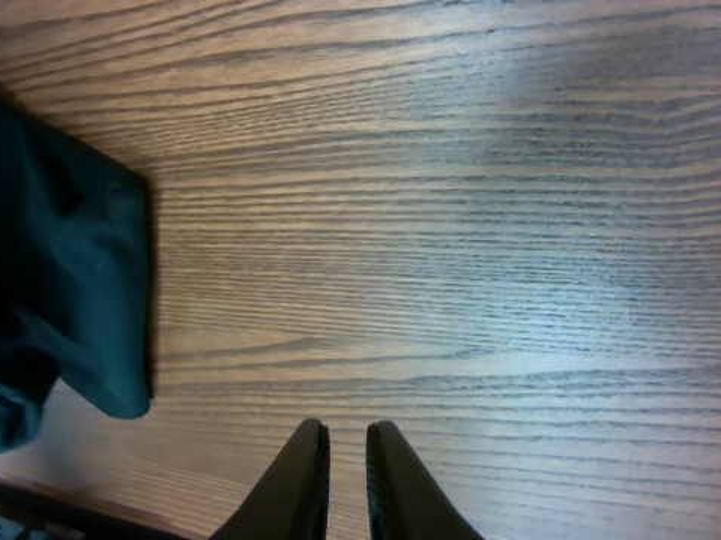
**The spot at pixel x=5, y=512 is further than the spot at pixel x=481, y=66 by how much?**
Approximately 282mm.

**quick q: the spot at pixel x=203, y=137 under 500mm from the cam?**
Yes.

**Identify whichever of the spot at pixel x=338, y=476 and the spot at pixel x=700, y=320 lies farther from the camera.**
The spot at pixel x=338, y=476.

